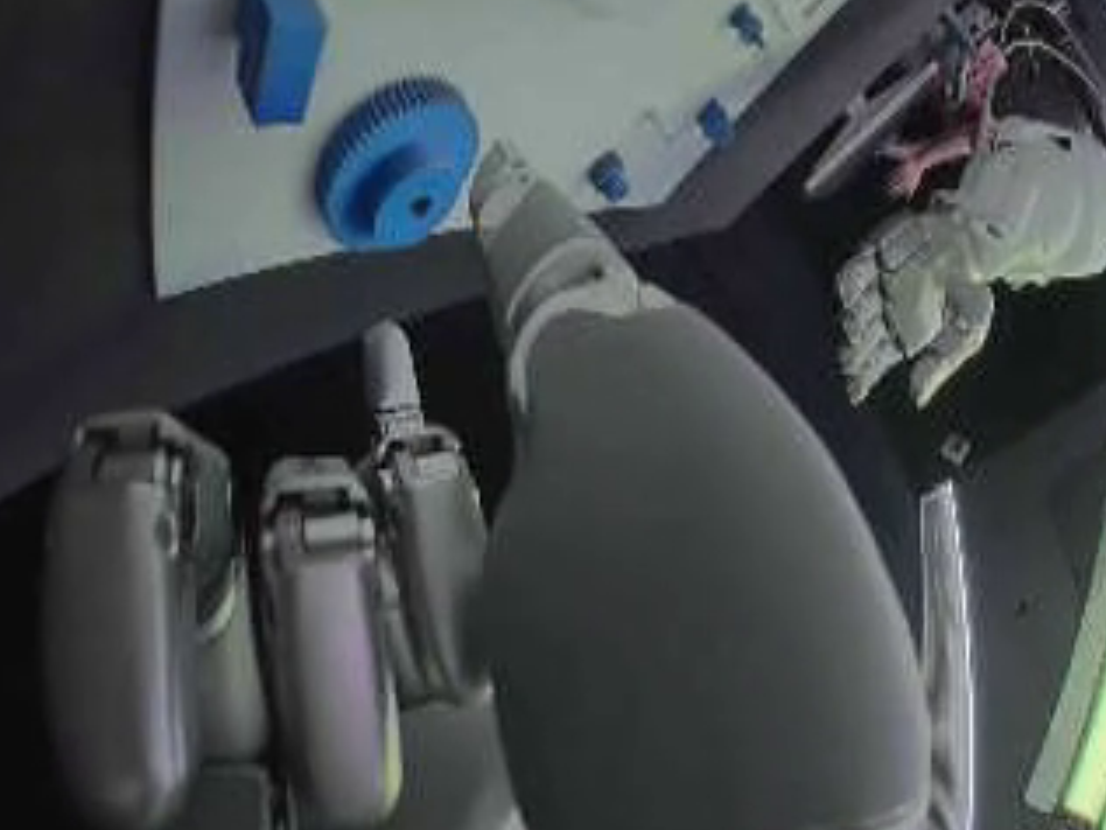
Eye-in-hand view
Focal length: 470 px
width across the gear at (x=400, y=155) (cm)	6
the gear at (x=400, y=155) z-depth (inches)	5
